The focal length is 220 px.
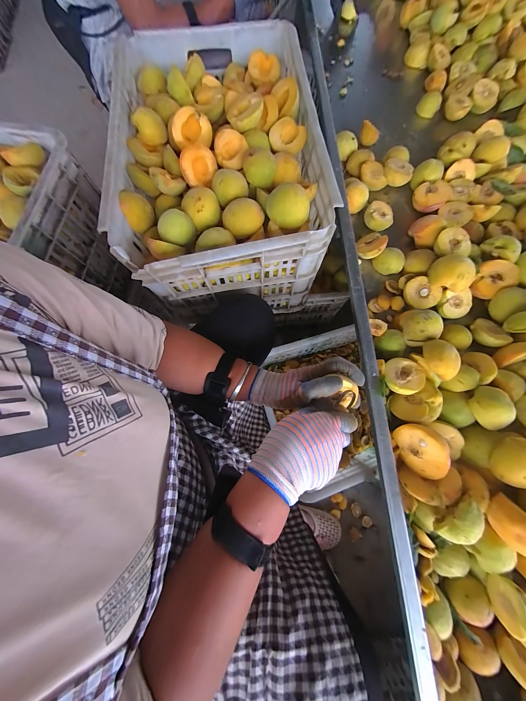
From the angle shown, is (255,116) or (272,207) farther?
(255,116)

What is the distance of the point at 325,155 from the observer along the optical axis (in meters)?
0.357

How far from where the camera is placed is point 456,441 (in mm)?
345

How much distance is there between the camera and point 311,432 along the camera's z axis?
0.263m

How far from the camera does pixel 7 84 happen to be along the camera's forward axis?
112.8cm

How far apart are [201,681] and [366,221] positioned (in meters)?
0.703

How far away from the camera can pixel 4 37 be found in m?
1.109

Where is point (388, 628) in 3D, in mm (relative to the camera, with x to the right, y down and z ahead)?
(359, 794, 634)

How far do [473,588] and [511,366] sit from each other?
1.139 feet

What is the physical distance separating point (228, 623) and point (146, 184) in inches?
23.03

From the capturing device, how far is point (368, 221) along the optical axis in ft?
1.610

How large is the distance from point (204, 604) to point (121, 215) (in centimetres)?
50.4

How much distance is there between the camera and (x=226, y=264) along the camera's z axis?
0.352 metres

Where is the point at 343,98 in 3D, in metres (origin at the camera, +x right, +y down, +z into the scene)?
(0.228, -0.711, 0.625)

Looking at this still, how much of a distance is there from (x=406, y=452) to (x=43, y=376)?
0.461m

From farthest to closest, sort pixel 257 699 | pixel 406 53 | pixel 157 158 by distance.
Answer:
pixel 406 53, pixel 157 158, pixel 257 699

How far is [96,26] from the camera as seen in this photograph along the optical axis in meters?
0.530

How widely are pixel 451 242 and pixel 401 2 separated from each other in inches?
39.67

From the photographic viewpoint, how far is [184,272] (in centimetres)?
36.0

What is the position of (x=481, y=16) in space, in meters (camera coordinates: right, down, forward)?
(0.592, -0.907, 0.601)

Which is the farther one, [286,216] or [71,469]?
[286,216]

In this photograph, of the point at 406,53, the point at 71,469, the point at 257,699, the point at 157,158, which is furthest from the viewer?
the point at 406,53
